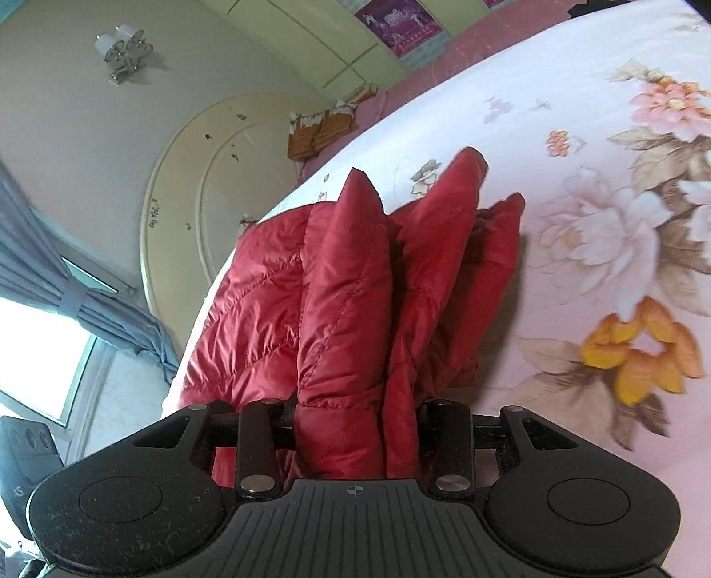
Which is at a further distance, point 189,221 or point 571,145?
point 189,221

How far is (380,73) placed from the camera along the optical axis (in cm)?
185.5

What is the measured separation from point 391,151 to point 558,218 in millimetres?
269

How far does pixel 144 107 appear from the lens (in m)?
1.02

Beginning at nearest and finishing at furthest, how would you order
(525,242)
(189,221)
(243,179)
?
(525,242) → (189,221) → (243,179)

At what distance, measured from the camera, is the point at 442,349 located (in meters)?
0.13

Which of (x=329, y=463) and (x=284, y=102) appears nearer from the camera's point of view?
(x=329, y=463)

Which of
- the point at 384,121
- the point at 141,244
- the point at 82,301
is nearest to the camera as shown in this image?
the point at 384,121

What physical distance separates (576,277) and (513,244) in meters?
0.06

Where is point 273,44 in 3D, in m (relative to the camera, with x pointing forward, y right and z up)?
(1.695, -0.583, 1.820)

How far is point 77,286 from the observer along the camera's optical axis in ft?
2.18

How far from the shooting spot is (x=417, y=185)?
0.32 metres

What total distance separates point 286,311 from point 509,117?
0.28m

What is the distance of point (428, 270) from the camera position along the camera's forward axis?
0.396ft

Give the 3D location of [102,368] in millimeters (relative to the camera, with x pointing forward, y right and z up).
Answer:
(769, -771, -181)

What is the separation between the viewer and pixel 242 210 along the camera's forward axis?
1228 millimetres

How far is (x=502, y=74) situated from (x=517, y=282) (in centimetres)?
31.1

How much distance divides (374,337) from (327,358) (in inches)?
0.65

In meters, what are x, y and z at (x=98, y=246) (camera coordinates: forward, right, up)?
(0.823, -0.848, 0.202)

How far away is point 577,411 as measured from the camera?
126mm

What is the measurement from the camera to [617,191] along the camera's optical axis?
0.516ft

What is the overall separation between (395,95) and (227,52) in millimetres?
1074

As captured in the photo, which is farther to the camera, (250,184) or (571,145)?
(250,184)
